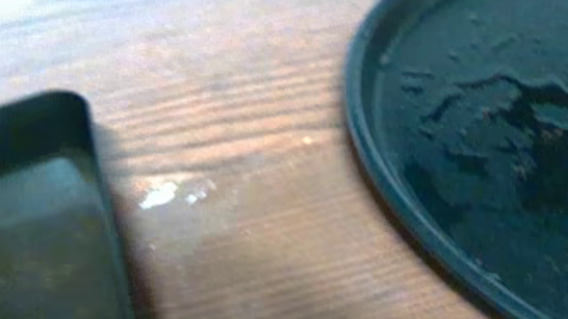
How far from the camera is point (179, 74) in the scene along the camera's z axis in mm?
351

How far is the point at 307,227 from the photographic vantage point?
254mm

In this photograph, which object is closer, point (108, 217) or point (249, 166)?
point (108, 217)

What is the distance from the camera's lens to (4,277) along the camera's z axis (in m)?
0.244

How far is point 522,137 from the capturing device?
0.278m

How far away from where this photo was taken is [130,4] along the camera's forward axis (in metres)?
0.426

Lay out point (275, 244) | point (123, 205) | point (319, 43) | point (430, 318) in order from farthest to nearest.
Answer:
point (319, 43) > point (123, 205) > point (275, 244) > point (430, 318)

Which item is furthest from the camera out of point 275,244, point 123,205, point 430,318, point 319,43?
point 319,43

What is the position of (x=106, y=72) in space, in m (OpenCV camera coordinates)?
(-0.117, -0.057, 0.360)

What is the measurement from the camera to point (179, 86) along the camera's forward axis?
34.1cm

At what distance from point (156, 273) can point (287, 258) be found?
58 millimetres

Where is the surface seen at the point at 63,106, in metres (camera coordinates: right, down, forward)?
(-0.112, -0.027, 0.279)

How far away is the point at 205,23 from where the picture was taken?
0.393m

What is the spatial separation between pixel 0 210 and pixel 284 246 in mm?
145

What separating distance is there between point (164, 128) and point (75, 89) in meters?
0.080

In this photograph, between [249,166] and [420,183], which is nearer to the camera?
[420,183]

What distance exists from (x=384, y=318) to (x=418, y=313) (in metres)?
0.013

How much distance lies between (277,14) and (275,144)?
0.440 ft

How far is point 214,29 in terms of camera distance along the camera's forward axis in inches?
15.20

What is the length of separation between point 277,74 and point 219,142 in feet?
0.217

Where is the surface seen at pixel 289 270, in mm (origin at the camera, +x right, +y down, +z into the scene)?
(2, 47, 238)

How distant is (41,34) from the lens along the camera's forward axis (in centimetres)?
40.4

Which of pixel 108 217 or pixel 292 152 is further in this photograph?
pixel 292 152
